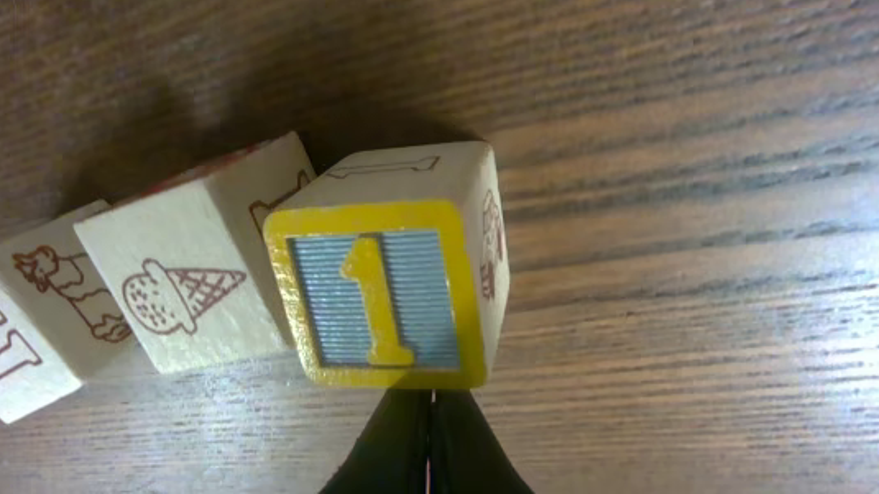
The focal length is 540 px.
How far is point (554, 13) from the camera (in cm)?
8.8
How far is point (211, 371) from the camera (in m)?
0.134
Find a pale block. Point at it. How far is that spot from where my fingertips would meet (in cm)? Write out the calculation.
Where the fingertips would meet: at (424, 392), depth: about 9.5 cm
Pale block: at (385, 238), depth: about 7.2 cm
Forward = object depth - fingertip depth = 7.2 - 9.5 = -2.3 cm
Right of the fingertips: about -0.5 cm
Down from the fingertips: about -2.9 cm
Distance = sqrt(forward^2 + right^2 + down^2) = sqrt((-2.3)^2 + (-0.5)^2 + (-2.9)^2) = 3.7 cm
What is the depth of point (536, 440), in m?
0.118
